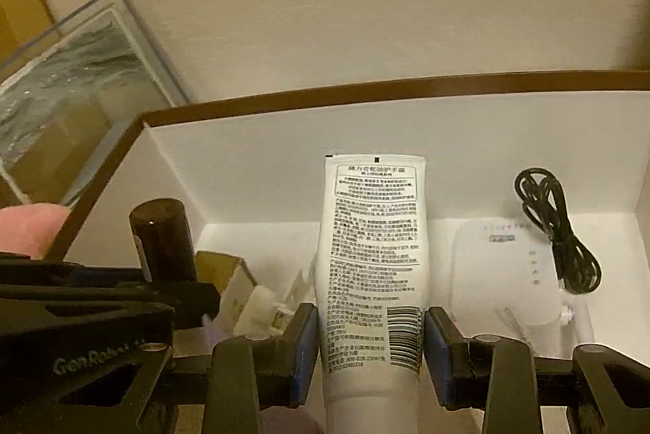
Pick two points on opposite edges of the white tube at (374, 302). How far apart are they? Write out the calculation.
Physical size ≈ 3.4 cm
Edge pixels: (316, 302), (426, 302)
Size in pixels = 426 − 316 = 110 px
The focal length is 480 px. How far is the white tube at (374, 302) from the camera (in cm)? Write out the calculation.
Distance from the camera = focal length × physical size ÷ size in pixels = 480 × 3.4 ÷ 110 = 14.8 cm
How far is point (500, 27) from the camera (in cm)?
41.4
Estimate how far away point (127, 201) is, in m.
0.29
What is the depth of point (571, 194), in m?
0.30
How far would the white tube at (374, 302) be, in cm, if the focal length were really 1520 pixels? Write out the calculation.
Distance from the camera = focal length × physical size ÷ size in pixels = 1520 × 3.4 ÷ 110 = 47.0 cm
